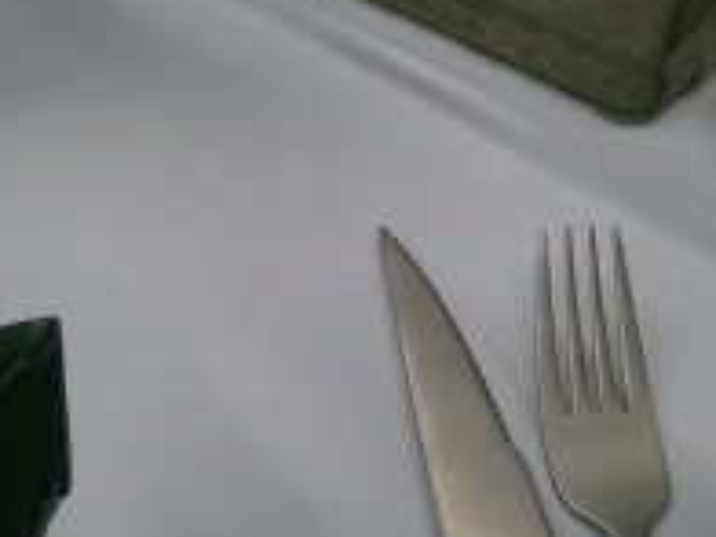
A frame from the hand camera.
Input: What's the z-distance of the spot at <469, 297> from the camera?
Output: 0.196 m
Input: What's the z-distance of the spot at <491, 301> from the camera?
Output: 0.194 m
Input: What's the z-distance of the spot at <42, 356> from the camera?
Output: 0.077 m
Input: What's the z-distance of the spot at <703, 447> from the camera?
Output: 0.163 m
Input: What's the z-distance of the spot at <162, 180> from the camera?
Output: 0.234 m
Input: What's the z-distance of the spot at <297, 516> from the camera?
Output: 0.158 m
